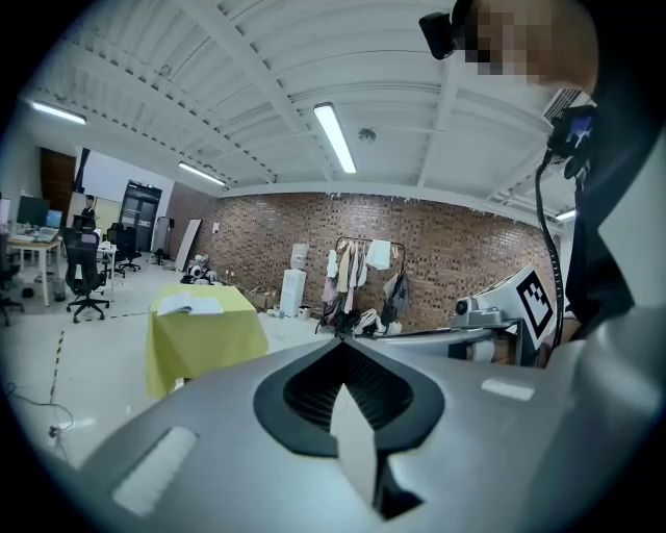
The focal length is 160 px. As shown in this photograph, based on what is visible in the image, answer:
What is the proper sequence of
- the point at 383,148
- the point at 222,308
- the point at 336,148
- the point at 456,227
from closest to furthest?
the point at 222,308 < the point at 336,148 < the point at 383,148 < the point at 456,227

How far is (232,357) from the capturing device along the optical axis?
0.822 m

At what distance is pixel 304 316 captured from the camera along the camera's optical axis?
2.722m

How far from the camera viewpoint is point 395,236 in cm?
260.0

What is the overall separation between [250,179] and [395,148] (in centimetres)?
370.8

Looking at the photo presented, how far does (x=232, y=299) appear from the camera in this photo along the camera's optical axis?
99.2 cm

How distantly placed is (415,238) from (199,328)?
9.471 feet

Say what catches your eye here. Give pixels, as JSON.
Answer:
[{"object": "book", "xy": [189, 305]}]

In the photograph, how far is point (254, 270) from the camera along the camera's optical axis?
11.098ft

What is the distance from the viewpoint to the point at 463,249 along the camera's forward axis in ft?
7.423

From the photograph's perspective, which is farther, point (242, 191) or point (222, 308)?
point (242, 191)

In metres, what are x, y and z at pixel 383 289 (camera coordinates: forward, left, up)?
(2.625, -0.786, -0.462)

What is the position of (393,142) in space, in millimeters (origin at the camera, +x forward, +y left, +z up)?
(1848, -800, 1733)

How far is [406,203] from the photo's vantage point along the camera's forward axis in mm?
2570

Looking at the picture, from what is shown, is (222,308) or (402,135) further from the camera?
(402,135)

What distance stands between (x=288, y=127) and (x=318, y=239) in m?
1.971

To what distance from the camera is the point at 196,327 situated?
2.085 ft

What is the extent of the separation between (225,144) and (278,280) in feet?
9.326
